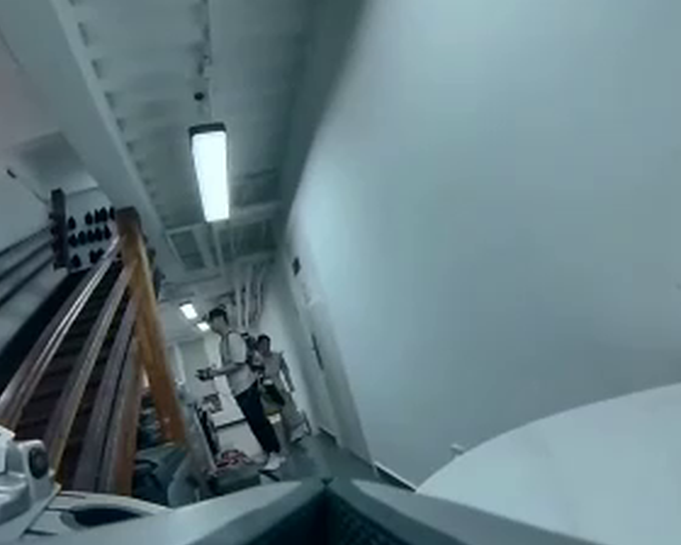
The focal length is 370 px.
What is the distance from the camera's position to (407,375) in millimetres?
1696

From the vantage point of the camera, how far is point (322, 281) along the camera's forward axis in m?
2.651

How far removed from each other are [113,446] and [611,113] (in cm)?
195.7

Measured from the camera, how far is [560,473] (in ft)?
1.283

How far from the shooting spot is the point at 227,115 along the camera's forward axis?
2.244 meters

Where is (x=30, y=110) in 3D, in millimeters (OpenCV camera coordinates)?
(-3650, -1996, 3404)

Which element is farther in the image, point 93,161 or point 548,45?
point 93,161

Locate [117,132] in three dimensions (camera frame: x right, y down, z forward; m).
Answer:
(-1.299, -0.843, 1.905)

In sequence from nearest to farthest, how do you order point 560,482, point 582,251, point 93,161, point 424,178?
point 560,482
point 582,251
point 424,178
point 93,161

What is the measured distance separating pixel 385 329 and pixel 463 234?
0.824 m

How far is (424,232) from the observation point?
4.266 feet

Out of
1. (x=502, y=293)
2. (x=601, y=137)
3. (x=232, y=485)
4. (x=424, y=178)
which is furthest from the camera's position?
(x=232, y=485)

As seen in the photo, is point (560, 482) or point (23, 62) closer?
point (560, 482)

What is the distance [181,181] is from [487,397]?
104.45 inches

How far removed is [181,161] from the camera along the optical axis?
2.528 m

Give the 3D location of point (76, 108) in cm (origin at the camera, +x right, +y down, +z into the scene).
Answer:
(-127.6, -82.5, 149.1)

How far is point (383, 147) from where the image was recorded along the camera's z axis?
1.434 meters

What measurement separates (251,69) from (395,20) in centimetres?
110.7

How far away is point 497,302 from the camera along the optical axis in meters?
1.017

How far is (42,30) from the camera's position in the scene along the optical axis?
1041mm

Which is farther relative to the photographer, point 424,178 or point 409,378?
point 409,378

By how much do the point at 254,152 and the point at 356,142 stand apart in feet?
4.531

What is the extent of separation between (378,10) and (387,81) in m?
0.268
